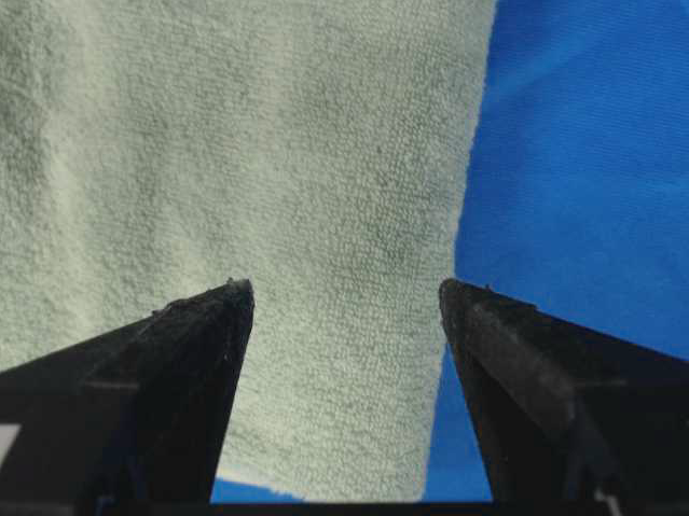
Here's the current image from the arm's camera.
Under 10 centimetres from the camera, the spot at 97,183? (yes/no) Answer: No
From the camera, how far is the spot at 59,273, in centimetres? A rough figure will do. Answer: ~25 centimetres
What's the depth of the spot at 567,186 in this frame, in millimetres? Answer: ~281 millimetres
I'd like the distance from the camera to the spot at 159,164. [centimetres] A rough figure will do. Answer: ~25 centimetres
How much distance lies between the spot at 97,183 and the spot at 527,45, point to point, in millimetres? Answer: ~174 millimetres
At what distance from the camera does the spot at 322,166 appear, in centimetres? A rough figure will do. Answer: ~23 centimetres
